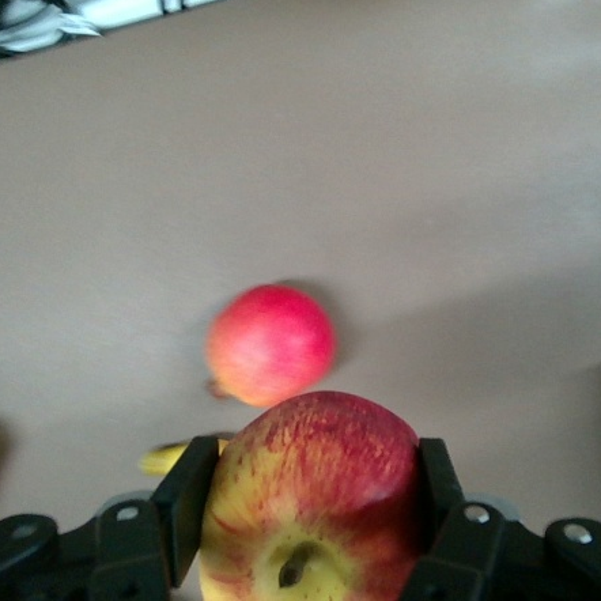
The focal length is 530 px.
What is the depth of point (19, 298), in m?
0.37
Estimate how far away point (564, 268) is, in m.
0.38
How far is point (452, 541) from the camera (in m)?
0.10
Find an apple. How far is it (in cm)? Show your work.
Pixel: (312, 492)
Opposite edges: (208, 496), (419, 496)
Apparent size = 419 − 208 = 211 px
True size ≈ 5.4 cm
Depth = focal length × true size ÷ apparent size = 530 × 5.4 ÷ 211 = 13.6 cm
